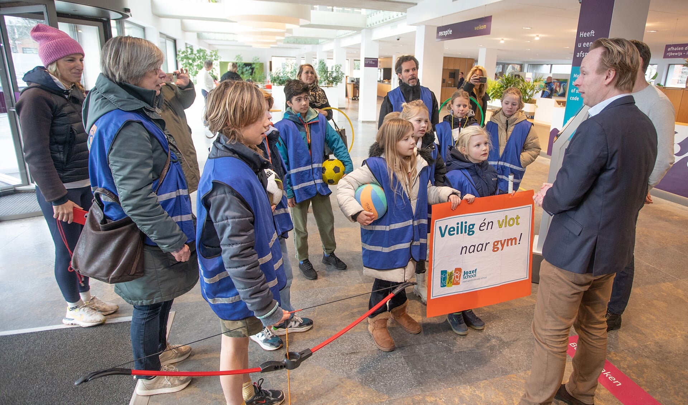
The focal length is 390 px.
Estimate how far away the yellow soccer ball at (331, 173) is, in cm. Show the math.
Opposite edges: (333, 159), (333, 184)
Real size ~ 21.2 cm
Size in the image = 184 - 159 = 25 px
Depth = focal length * real size / size in the image = 390 * 21.2 / 25 = 330.7 cm
